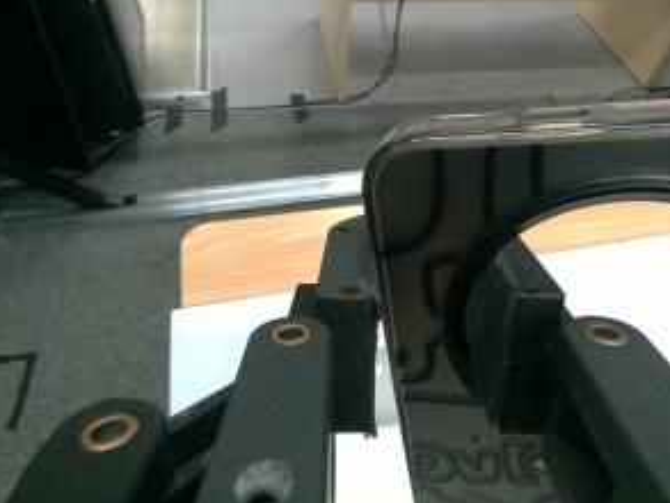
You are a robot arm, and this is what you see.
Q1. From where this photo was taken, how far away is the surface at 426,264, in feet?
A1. Approximately 0.3 feet

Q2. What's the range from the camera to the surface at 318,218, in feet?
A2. Approximately 1.6 feet

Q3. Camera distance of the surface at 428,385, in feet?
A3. Approximately 0.3 feet

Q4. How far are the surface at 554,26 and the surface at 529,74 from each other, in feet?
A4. Approximately 1.4 feet

